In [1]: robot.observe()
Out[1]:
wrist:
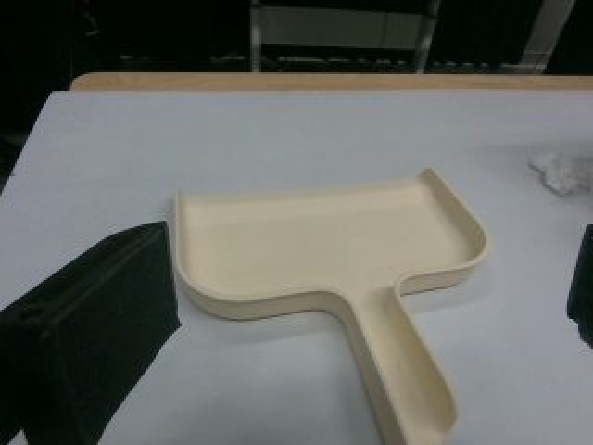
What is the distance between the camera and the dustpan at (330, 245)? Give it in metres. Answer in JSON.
{"answer_m": 0.239}
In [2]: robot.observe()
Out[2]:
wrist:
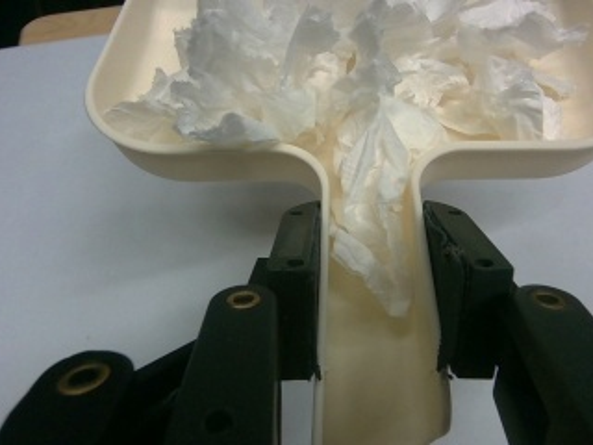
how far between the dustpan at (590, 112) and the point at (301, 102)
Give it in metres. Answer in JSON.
{"answer_m": 0.091}
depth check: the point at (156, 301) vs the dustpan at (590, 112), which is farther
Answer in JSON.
{"answer": "point at (156, 301)"}
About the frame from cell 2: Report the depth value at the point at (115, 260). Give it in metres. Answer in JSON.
{"answer_m": 0.208}
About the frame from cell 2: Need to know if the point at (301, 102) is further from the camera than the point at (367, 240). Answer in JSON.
{"answer": true}
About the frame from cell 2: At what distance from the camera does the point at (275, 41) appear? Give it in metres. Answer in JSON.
{"answer_m": 0.133}
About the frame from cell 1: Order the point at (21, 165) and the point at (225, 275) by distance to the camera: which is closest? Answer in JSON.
{"answer": "point at (225, 275)"}
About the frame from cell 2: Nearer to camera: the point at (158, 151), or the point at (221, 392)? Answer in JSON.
{"answer": "point at (221, 392)"}
